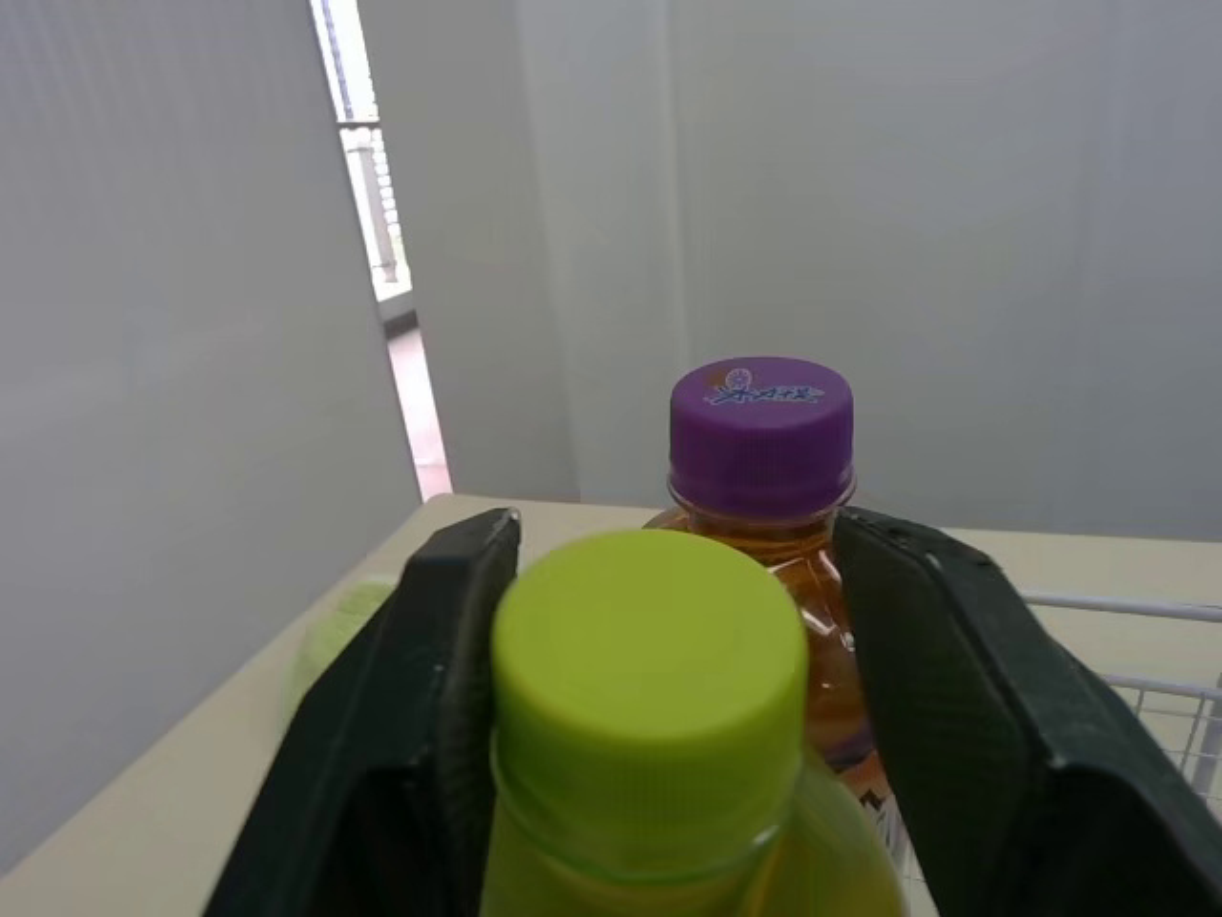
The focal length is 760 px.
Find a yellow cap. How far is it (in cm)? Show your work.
Pixel: (652, 650)
Endpoints: (649, 532), (649, 874)
Span in the image = 874 - 532 = 342 px
Real span ~ 3.4 cm
Depth = focal length * real span / span in the image = 760 * 3.4 / 342 = 7.6 cm
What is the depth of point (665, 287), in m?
0.84
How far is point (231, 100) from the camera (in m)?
0.65
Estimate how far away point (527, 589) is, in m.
0.08
